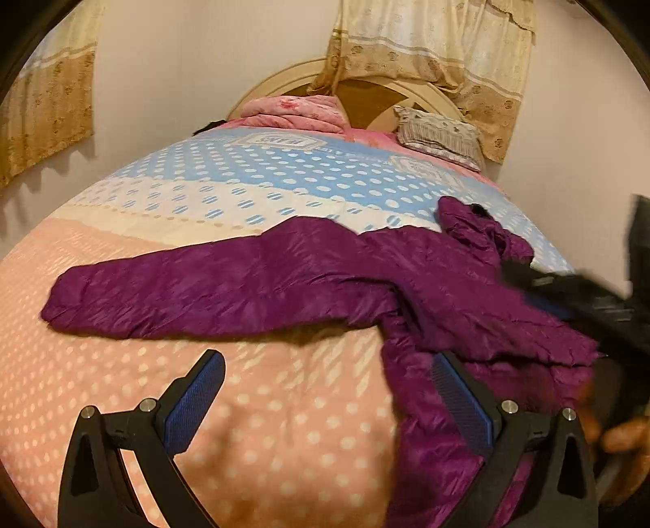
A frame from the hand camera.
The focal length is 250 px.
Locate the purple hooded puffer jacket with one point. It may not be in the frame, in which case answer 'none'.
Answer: 410,284
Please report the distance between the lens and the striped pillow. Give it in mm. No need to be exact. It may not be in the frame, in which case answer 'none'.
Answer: 1135 mm from the camera.
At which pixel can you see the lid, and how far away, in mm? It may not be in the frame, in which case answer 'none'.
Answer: none
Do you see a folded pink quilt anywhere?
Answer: Yep
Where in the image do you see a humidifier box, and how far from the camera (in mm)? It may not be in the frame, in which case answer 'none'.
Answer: none
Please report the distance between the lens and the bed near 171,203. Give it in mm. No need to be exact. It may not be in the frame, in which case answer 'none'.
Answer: Its depth is about 359 mm.
